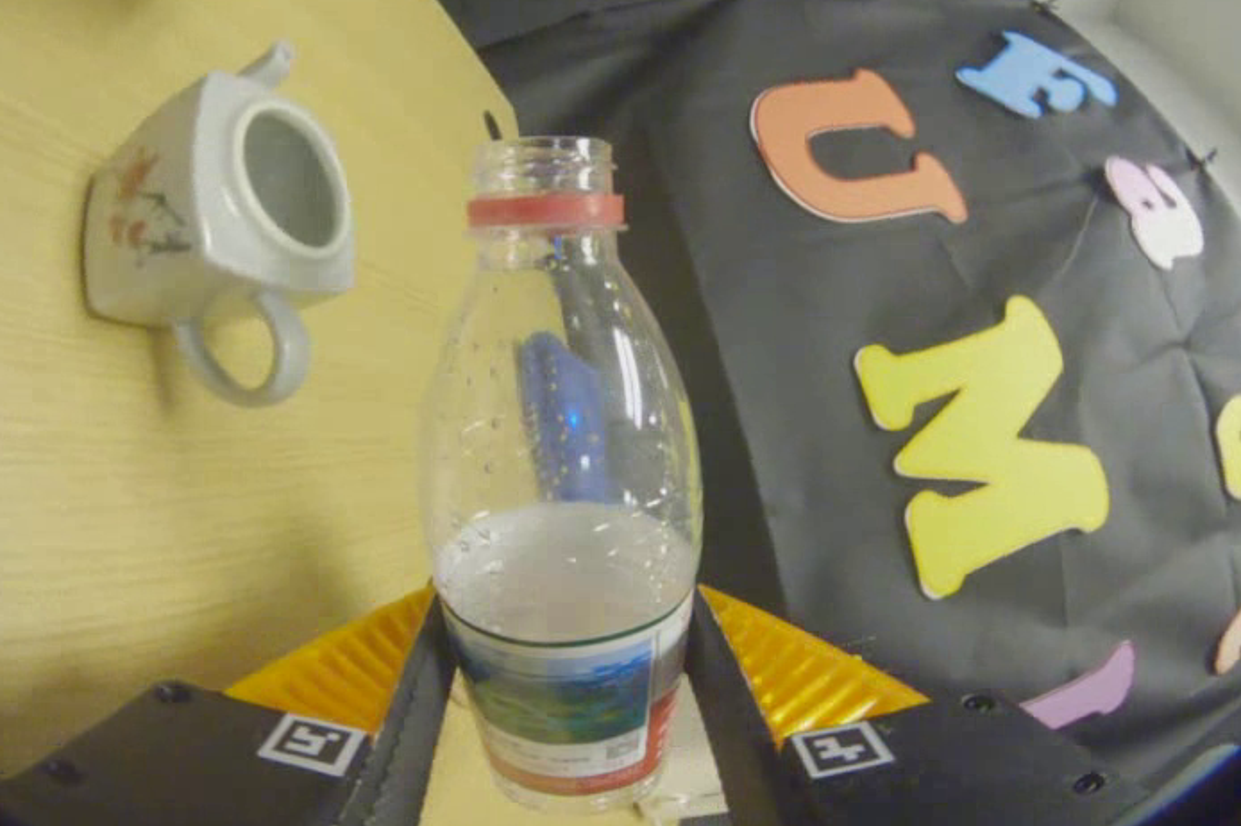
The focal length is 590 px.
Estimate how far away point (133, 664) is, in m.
0.09
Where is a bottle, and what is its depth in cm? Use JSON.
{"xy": [555, 485], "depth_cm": 9.8}
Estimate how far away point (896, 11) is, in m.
0.61
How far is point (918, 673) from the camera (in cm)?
52.5
